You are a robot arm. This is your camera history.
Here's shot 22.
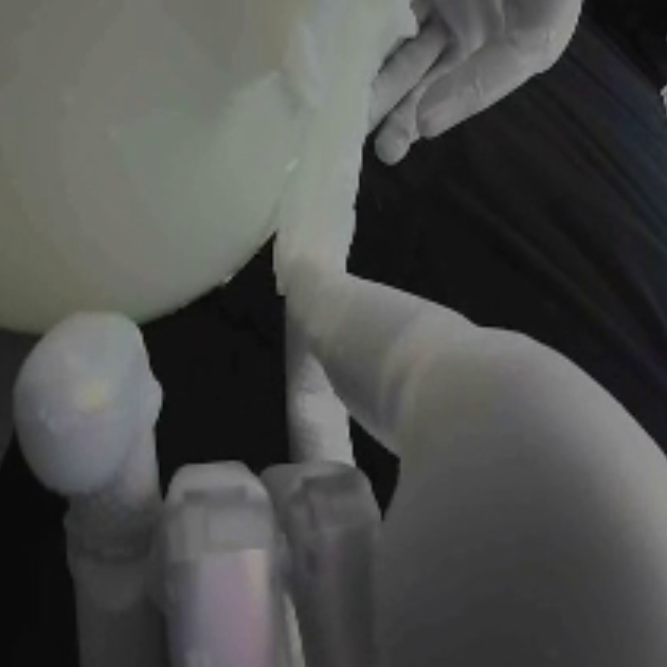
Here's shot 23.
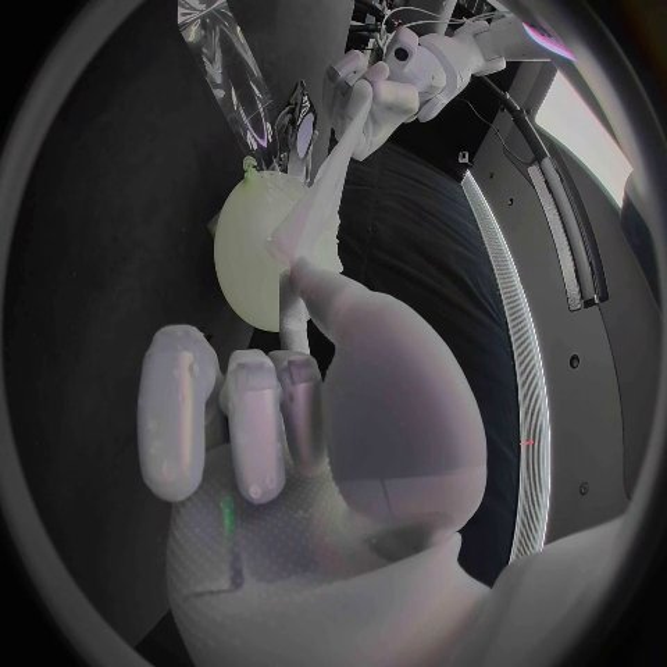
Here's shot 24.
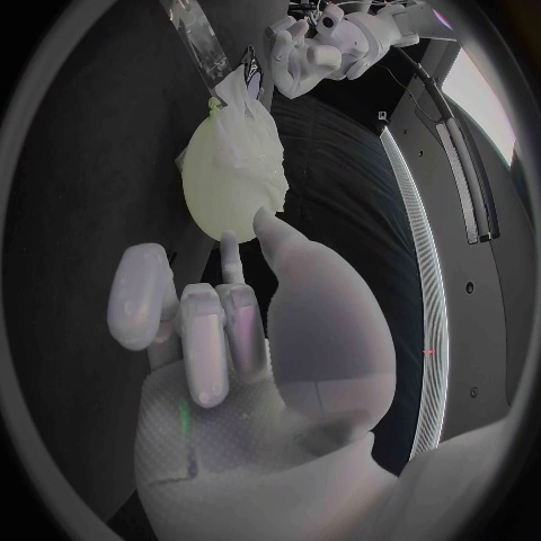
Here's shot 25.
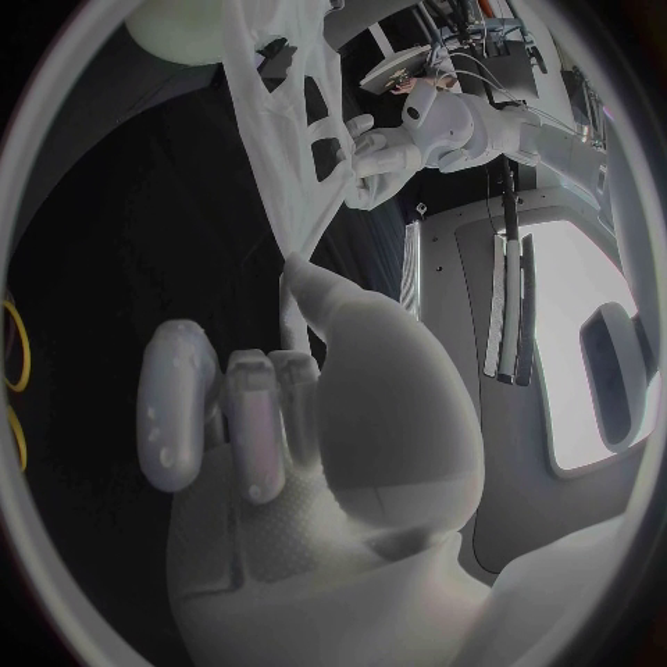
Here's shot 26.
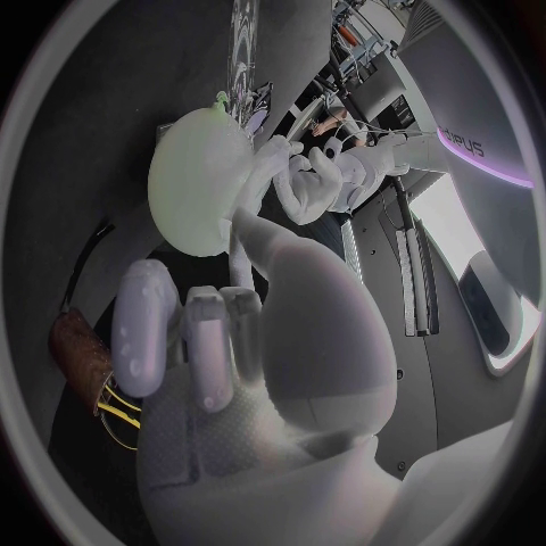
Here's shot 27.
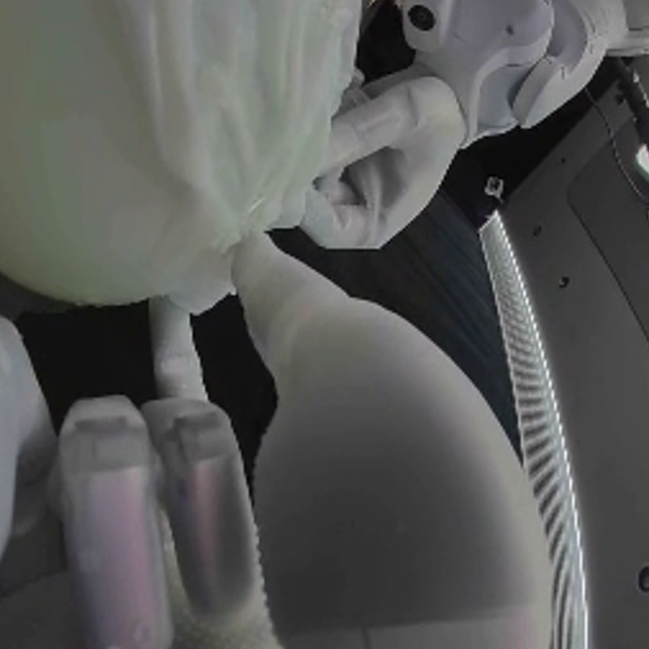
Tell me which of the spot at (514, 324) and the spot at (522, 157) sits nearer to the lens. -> the spot at (514, 324)
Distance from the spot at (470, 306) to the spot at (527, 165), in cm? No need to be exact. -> 144 centimetres
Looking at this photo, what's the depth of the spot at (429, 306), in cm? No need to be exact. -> 143 centimetres
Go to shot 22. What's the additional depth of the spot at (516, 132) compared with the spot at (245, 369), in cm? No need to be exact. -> 47 centimetres
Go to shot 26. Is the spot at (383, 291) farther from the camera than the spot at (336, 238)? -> no
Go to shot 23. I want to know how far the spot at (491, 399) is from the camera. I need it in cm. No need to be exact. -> 89 centimetres
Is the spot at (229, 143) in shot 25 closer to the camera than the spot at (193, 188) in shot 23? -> no
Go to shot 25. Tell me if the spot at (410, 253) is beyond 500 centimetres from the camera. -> no
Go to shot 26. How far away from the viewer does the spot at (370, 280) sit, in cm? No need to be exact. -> 168 centimetres
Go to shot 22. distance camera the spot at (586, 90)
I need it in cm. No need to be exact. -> 143 centimetres
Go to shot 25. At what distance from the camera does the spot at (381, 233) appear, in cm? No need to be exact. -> 159 centimetres
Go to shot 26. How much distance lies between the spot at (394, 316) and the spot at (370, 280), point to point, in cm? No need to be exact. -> 56 centimetres
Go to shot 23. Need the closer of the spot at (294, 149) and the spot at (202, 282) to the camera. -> the spot at (202, 282)
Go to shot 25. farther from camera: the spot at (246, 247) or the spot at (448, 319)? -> the spot at (448, 319)
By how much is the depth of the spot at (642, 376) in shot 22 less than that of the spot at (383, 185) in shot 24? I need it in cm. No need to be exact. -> 30 centimetres
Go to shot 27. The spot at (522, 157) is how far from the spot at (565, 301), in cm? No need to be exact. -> 120 centimetres
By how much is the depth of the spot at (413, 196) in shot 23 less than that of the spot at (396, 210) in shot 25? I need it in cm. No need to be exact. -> 83 centimetres
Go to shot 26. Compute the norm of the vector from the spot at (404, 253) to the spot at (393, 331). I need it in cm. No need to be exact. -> 103 centimetres
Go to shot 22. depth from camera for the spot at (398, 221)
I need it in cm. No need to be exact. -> 82 centimetres
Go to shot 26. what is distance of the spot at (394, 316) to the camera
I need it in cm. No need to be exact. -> 119 centimetres
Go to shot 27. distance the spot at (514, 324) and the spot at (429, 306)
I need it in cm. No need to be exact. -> 94 centimetres
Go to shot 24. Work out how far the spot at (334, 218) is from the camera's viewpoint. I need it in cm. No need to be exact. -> 95 centimetres
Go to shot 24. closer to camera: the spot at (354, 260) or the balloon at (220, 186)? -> the balloon at (220, 186)
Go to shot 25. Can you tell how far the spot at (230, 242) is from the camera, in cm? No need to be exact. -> 54 centimetres
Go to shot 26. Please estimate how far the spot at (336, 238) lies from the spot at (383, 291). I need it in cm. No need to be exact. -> 105 centimetres
